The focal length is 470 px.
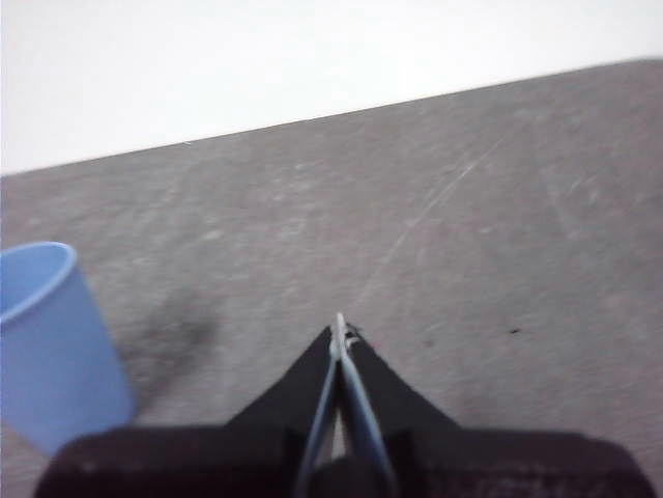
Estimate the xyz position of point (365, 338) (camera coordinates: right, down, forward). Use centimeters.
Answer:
(1.7, 6.0, 30.6)

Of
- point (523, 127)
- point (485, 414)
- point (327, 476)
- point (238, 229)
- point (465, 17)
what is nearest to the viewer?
point (327, 476)

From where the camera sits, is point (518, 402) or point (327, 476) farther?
point (518, 402)

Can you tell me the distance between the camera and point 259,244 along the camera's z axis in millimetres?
433

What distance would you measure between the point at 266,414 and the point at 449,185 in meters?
0.40

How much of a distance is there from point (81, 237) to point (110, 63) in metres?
0.30

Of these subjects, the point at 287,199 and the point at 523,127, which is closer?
the point at 287,199

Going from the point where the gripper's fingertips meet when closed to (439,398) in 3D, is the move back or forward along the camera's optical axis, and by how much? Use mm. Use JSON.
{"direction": "forward", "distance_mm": 122}

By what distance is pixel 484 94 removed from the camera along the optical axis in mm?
665

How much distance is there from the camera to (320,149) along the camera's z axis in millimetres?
606

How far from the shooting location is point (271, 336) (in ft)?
1.07

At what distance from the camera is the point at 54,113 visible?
71.7 cm

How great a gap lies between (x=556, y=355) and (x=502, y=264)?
9.1 centimetres

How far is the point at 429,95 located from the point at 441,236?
1.270 feet

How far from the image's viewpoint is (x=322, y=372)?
9.9cm

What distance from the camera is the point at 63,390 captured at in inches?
9.52

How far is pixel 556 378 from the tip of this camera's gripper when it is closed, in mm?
171

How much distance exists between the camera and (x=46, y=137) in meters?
0.74

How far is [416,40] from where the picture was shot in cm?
66.2

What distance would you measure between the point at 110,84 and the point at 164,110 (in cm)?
8.1

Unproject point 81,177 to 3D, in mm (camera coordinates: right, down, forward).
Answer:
(-384, -103, 698)

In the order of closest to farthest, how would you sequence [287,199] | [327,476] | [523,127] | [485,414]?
[327,476] < [485,414] < [287,199] < [523,127]

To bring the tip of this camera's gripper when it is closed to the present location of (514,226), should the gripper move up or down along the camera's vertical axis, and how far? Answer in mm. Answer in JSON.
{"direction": "up", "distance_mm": 43}

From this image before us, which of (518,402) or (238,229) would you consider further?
(238,229)

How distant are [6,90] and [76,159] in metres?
0.13

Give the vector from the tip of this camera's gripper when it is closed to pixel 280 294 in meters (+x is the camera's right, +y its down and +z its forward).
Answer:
(-0.046, 0.010, 0.230)

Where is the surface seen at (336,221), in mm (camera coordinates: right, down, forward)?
(-3, -25, 442)
